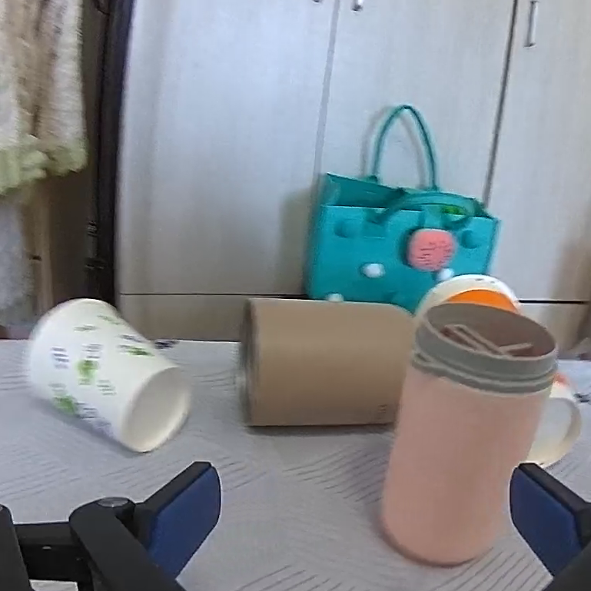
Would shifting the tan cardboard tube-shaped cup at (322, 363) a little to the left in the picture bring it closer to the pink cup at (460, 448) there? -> No.
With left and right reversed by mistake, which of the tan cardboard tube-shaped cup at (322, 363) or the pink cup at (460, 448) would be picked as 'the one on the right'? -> The tan cardboard tube-shaped cup.
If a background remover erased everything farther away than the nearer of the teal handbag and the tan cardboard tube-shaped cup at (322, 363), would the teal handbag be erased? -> Yes.
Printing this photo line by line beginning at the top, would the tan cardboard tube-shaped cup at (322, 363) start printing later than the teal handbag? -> Yes.
